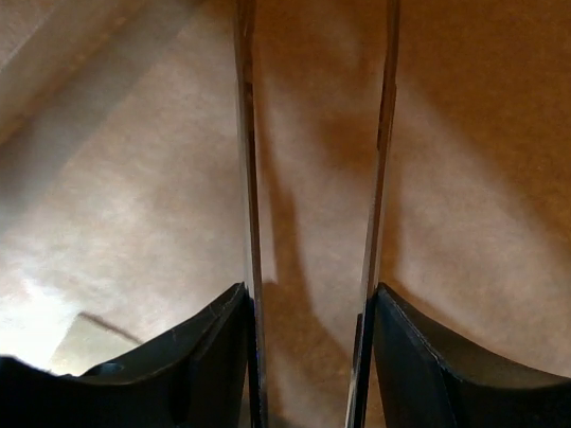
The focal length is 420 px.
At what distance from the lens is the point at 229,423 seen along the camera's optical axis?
107 millimetres

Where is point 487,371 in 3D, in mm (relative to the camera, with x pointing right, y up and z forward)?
(38, -30, 75)

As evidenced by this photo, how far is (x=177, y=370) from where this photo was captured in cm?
7.2

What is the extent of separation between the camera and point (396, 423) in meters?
0.104

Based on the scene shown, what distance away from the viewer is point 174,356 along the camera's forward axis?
8.4 cm

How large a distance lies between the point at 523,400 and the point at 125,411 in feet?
0.153

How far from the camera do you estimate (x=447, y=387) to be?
0.066 meters

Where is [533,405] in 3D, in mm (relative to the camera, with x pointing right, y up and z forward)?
(26, -20, 41)

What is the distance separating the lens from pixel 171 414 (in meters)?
0.065

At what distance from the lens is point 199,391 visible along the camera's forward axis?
79 mm

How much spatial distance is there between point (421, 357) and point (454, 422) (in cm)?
2.2

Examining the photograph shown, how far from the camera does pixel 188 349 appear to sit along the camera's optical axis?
88 millimetres

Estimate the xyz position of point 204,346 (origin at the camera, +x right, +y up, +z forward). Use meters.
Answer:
(-0.017, -0.029, 0.090)

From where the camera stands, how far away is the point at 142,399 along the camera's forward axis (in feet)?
0.184
